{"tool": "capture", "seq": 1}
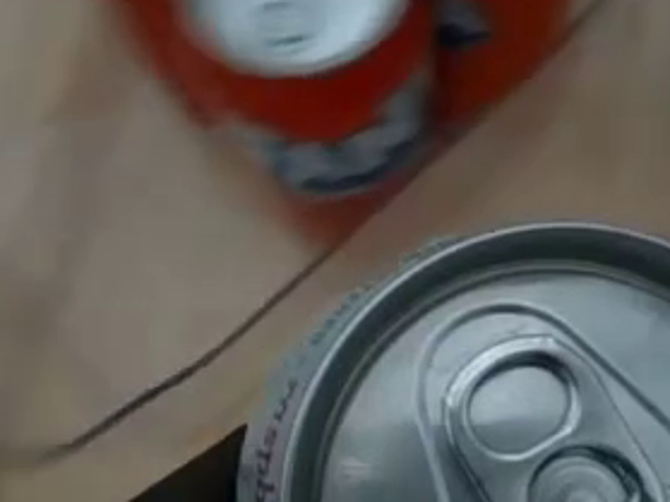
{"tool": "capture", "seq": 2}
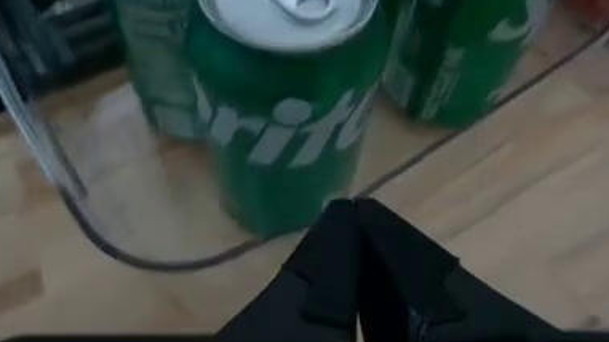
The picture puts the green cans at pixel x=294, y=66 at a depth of 13.8 cm.
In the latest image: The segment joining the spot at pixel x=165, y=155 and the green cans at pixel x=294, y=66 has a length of 14.4 cm.
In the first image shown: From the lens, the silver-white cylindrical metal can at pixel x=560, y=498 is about 7.2 cm away.
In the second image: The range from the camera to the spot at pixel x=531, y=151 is 27.3 cm.
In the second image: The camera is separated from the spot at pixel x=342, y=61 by 14.2 cm.
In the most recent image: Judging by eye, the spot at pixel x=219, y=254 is 23.8 cm from the camera.
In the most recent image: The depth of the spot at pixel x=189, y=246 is 23.9 cm.
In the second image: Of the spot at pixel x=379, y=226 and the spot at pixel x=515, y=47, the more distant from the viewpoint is the spot at pixel x=515, y=47.
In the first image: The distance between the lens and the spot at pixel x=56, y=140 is 33.6 cm.
